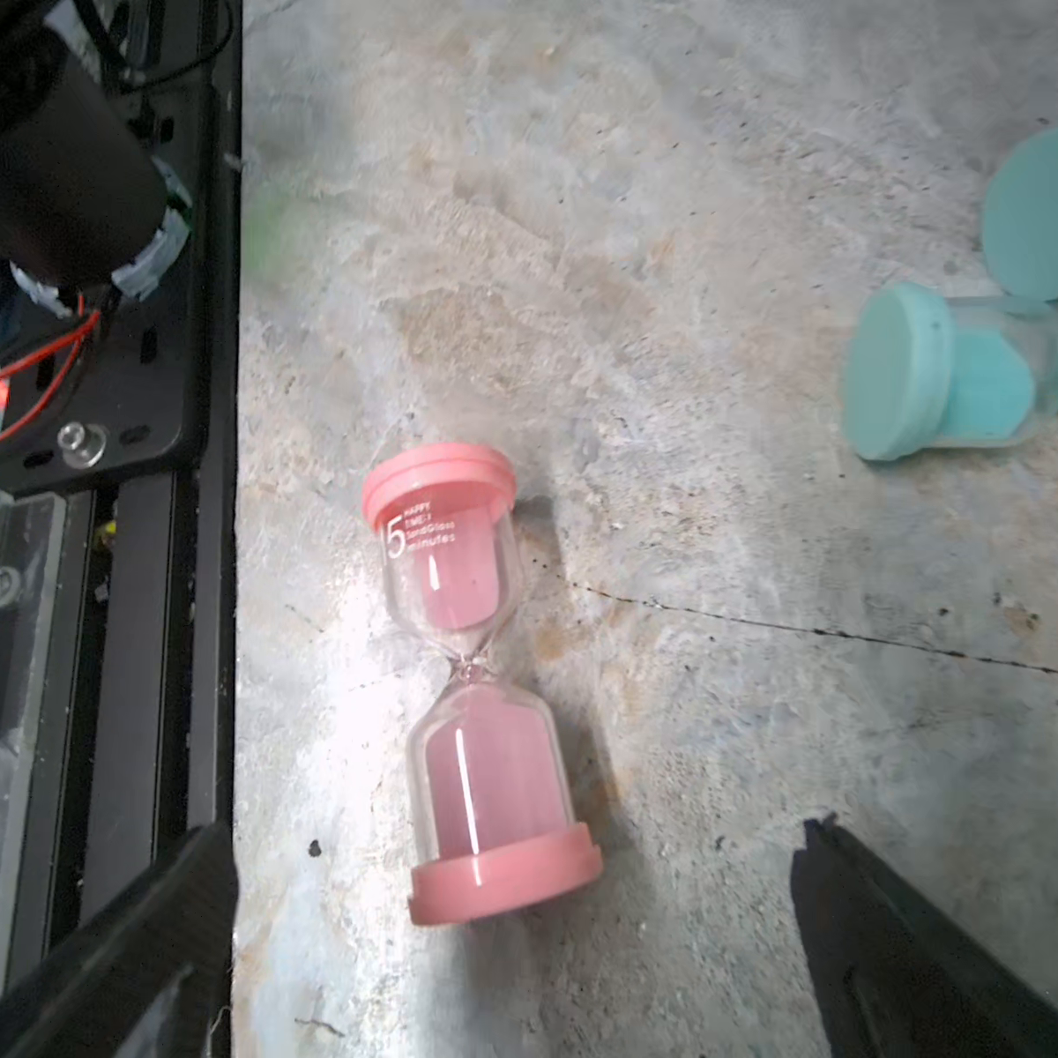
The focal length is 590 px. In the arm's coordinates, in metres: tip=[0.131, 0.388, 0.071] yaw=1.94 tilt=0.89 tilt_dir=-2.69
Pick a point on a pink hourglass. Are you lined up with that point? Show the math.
Pink hourglass: at (476, 685)
Going straight down, the gripper lands at: (521, 851)
Gap right in the image ≈ -0.012 m
Gap up in the image ≈ 0.033 m
Image right, in the arm's axes = (cos(yaw), sin(yaw)) = (cos(1.94), sin(1.94)) = (-0.361, 0.933)
Image up, in the arm's axes = (-sin(yaw), cos(yaw)) = (-0.933, -0.361)
Move = gap right × image right + gap up × image up = -0.012 × (-0.361, 0.933) + 0.033 × (-0.933, -0.361) = (-0.026, -0.023) m
New position = tip + move = (0.131, 0.388) + (-0.026, -0.023) = (0.105, 0.365) m
Length of the move = √((-0.026)² + (-0.023)²) = 0.035 m
Lined up (within 0.02 m)? 0.035 ≥ 0.02, so no
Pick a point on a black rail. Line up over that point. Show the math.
Black rail: at (159, 566)
Going straight down, the gripper lands at: (521, 851)
Gap right in the image ≈ -0.123 m
Gap up in the image ≈ 0.075 m
Image right, in the arm's axes = (cos(yaw), sin(yaw)) = (cos(1.94), sin(1.94)) = (-0.361, 0.933)
Image up, in the arm's axes = (-sin(yaw), cos(yaw)) = (-0.933, -0.361)
Move = gap right × image right + gap up × image up = -0.123 × (-0.361, 0.933) + 0.075 × (-0.933, -0.361) = (-0.026, -0.142) m
New position = tip + move = (0.131, 0.388) + (-0.026, -0.142) = (0.105, 0.246) m
Length of the move = √((-0.026)² + (-0.142)²) = 0.144 m
Lined up already (within 0.02 m)? 0.144 ≥ 0.02, so no
